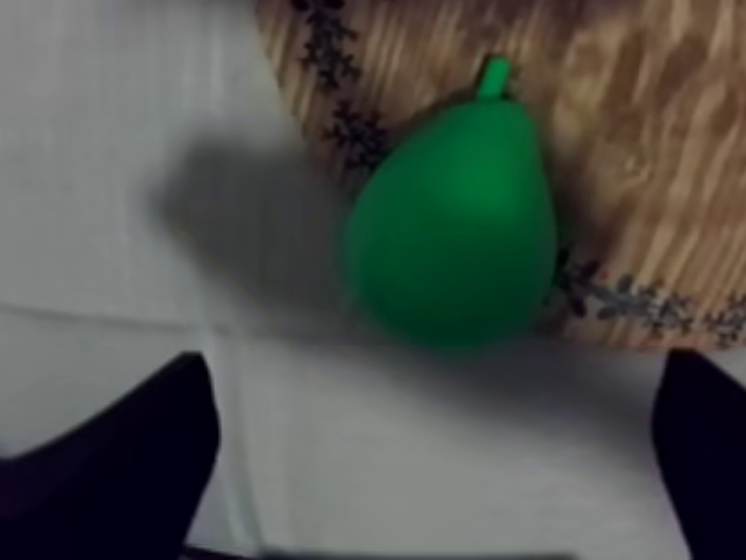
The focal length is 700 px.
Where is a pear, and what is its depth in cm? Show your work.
Pixel: (449, 237)
Edges: (423, 128), (475, 345)
Size in the image = √((475 - 423)² + (345 - 128)²) = 223 px
True size ≈ 6.5 cm
Depth = focal length · true size / size in the image = 700 · 6.5 / 223 = 20.4 cm
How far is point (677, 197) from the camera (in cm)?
24.2
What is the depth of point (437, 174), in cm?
19.0
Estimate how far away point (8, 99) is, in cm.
25.7
